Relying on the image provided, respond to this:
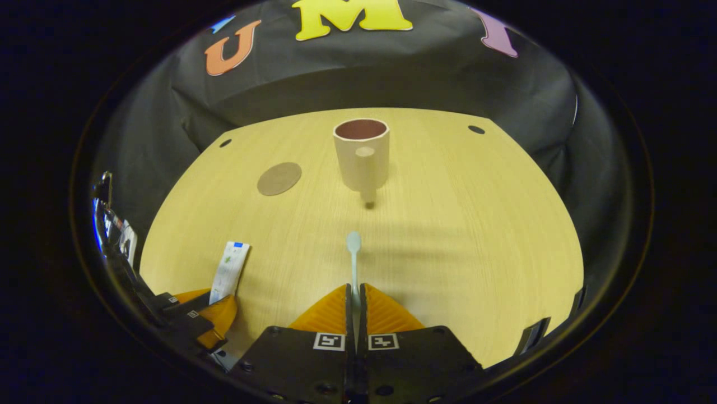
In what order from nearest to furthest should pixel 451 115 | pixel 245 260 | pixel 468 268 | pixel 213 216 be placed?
pixel 468 268 → pixel 245 260 → pixel 213 216 → pixel 451 115

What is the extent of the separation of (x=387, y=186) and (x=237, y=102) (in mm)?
714

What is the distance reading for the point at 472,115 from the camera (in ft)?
1.552

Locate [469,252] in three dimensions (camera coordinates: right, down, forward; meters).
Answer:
(0.147, 0.068, 0.200)

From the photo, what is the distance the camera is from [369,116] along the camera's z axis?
0.473 metres

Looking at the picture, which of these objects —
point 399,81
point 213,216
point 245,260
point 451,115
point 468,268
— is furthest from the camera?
point 451,115

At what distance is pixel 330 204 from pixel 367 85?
0.470 metres

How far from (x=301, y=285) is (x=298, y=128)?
482mm

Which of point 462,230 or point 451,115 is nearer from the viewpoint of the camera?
point 462,230

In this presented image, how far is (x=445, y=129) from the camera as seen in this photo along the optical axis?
404 millimetres

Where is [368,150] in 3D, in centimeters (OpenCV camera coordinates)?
(0.9, -7.1, 18.9)

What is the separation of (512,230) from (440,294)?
17.2 cm

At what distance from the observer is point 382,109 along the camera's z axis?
512 millimetres

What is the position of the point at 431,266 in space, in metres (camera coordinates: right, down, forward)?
(0.087, 0.082, 0.197)

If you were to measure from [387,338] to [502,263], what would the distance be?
0.222m

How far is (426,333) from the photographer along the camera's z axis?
0.202ft

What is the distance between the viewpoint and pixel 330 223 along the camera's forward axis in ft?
0.825

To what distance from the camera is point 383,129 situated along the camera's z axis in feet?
0.789

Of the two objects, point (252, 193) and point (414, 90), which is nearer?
point (252, 193)

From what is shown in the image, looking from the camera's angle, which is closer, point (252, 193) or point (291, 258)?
point (291, 258)

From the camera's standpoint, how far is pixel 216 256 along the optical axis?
0.222 m

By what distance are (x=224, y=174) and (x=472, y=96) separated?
80.6cm

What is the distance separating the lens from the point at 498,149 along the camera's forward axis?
0.341 meters
